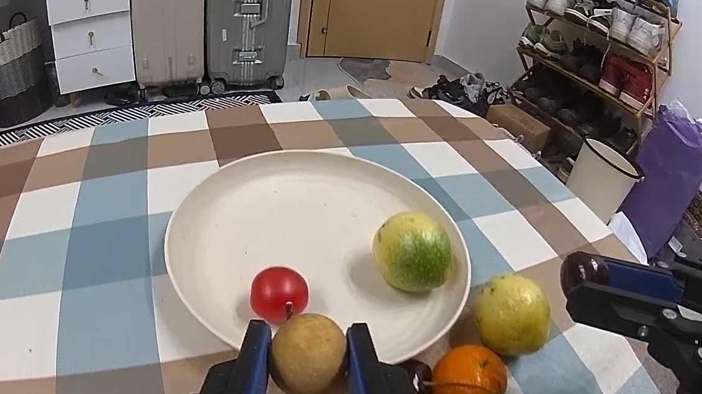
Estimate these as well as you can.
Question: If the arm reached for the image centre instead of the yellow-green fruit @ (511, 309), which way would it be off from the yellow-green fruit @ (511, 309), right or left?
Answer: left

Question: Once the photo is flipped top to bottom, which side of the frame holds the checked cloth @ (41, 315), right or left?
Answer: left

